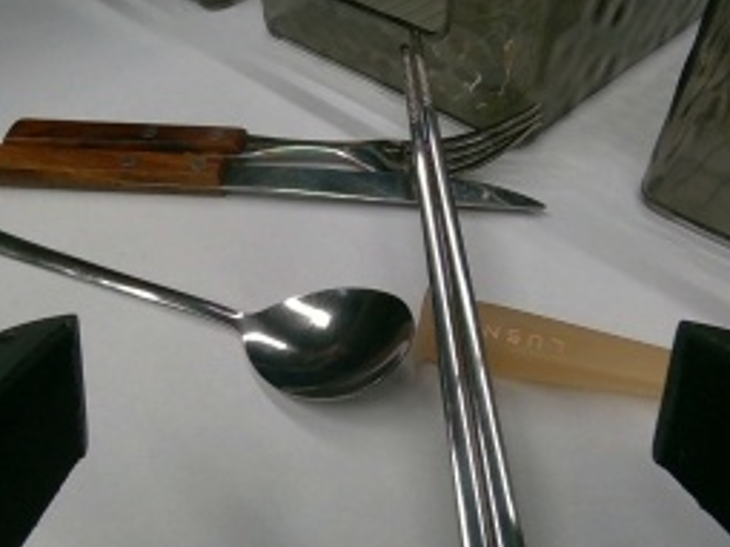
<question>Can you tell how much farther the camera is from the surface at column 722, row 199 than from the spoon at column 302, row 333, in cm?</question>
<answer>approx. 3.2cm</answer>
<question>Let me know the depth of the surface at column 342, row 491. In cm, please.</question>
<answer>approx. 14.4cm</answer>
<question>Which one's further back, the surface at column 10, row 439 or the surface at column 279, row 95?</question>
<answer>the surface at column 279, row 95</answer>
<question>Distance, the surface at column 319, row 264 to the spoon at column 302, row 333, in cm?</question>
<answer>approx. 4.1cm</answer>
